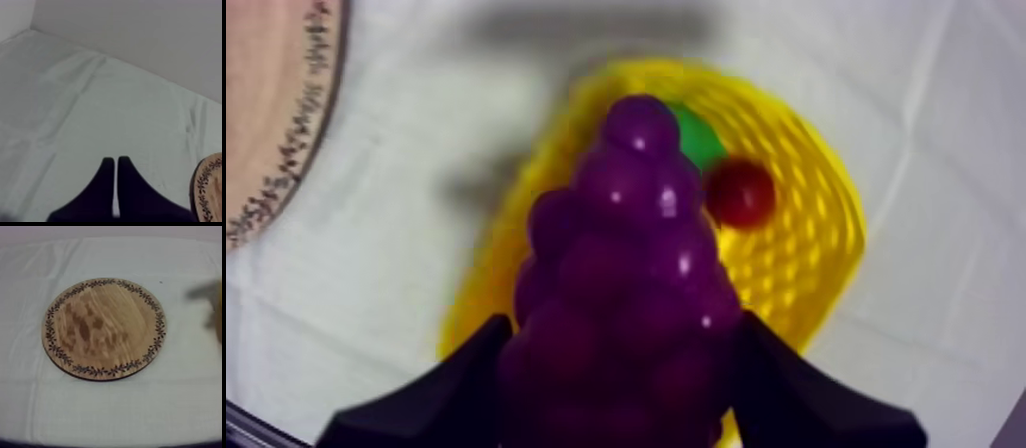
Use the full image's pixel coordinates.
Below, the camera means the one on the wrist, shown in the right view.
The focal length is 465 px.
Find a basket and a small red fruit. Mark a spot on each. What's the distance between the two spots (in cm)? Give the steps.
Basket: at (797, 262), depth ≈ 27.8 cm
Small red fruit: at (741, 193), depth ≈ 27.9 cm
Gap across the image ≈ 5.7 cm
Depth gap = 27.9 - 27.8 = 0.1 cm
Distance = √(gap across the image² + depth gap²) = √(5.7² + 0.1²) = 5.7 cm
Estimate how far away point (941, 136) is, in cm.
34.8
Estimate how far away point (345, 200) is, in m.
0.271
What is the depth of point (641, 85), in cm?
20.5
